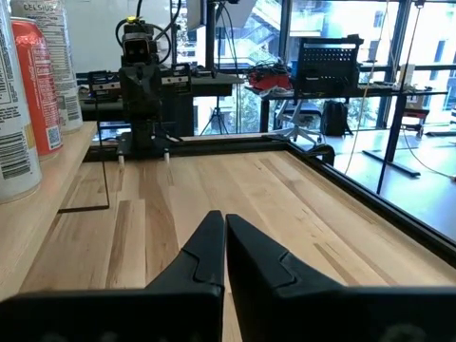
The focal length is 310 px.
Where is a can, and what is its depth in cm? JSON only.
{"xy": [31, 47], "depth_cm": 25.6}
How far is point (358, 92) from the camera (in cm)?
248.4
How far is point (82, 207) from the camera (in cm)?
51.6
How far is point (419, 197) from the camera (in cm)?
253.8
